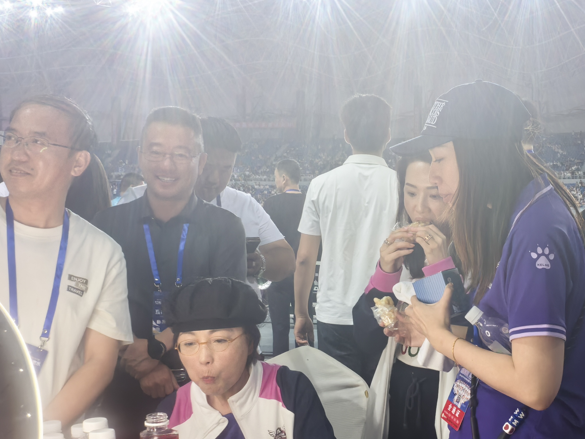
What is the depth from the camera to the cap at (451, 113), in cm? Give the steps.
Edge pixels: (391, 147), (523, 130)
True span across the view ≈ 25.7 cm
Apparent span = √((523 - 391)² + (147 - 130)²) = 133 px
Focal length ≈ 890 px
Distance = focal length × true span / apparent span = 890 × 25.7 / 133 = 172.0 cm
